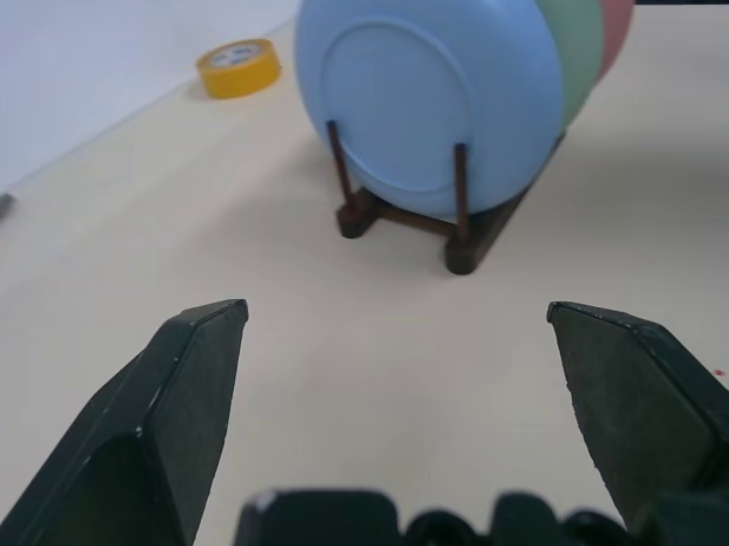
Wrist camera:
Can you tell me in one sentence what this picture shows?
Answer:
A gripper's two dark jaws reach over a pale tabletop toward a dark rack holding blue, green and pinkish-red round dishes, with a roll of yellow tape behind.
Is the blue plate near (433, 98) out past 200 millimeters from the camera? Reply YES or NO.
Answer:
YES
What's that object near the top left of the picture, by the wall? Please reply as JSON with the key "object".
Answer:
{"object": "roll of yellow tape"}
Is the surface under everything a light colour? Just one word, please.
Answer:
Yes
